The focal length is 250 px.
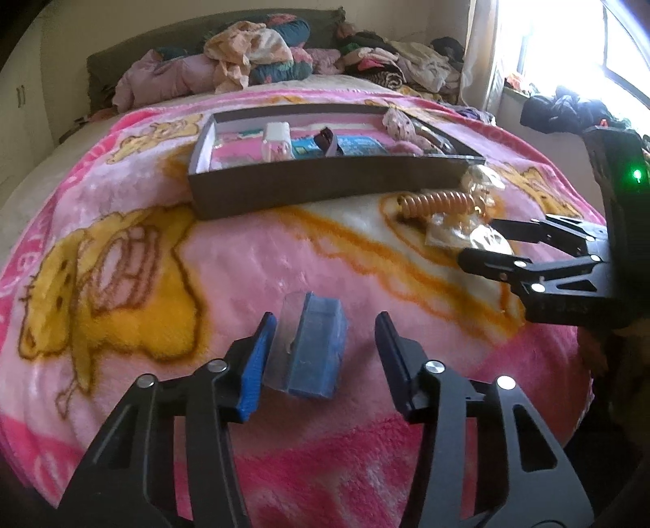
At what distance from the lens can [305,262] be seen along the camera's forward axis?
154 millimetres

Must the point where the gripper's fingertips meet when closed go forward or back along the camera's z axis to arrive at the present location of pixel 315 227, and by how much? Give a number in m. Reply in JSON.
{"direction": "forward", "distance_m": 0.045}

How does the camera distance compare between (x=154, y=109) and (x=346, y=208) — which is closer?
(x=346, y=208)

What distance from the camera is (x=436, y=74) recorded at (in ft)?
4.11

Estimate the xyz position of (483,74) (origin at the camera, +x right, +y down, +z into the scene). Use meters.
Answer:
(1.158, -1.339, 1.157)

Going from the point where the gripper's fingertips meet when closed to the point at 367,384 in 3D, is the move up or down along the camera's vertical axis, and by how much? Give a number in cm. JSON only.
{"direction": "down", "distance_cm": 2.6}

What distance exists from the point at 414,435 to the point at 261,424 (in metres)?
0.07

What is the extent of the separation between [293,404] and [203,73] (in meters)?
1.29

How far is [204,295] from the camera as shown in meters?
0.13

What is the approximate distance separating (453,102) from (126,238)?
6.818 ft

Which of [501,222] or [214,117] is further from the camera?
[214,117]

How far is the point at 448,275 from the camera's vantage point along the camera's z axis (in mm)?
155

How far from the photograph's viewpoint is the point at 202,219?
0.18 metres

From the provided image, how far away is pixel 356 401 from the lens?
0.10 meters

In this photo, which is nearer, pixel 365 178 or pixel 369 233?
pixel 369 233

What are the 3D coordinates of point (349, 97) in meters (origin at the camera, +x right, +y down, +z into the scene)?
(0.073, -0.458, 0.605)

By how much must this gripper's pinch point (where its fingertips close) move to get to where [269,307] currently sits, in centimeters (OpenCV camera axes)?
(-2.9, -0.9, 0.0)

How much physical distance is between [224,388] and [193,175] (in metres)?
0.14

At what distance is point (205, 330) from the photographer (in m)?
0.12

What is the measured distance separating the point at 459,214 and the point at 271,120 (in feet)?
0.99

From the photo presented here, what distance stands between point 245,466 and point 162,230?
172mm

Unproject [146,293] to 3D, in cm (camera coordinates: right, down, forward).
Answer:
(-10.9, 2.1, 12.4)

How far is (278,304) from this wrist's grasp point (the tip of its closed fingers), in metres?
0.03

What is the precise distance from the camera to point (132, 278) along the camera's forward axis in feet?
0.42

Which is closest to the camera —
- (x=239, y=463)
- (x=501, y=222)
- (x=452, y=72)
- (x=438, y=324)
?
(x=239, y=463)

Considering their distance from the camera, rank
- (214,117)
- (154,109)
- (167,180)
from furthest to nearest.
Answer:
(154,109), (214,117), (167,180)

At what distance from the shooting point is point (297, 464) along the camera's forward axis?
80mm
